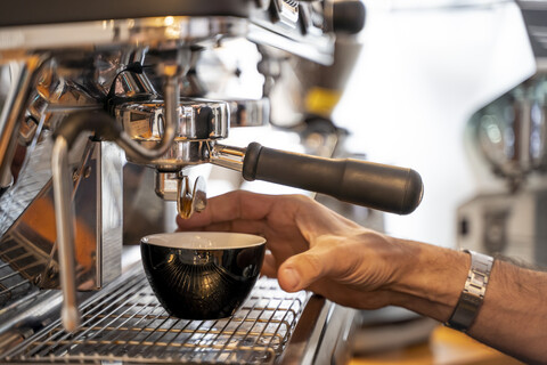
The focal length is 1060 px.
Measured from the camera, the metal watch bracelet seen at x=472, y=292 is 36.0 inches away.
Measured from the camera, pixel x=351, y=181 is 27.3 inches away.
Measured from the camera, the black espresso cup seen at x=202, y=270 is 29.5 inches away.
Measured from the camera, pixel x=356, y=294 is 34.9 inches away.
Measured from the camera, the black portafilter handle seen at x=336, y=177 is 27.5 inches away.
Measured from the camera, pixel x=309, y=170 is 27.8 inches away.
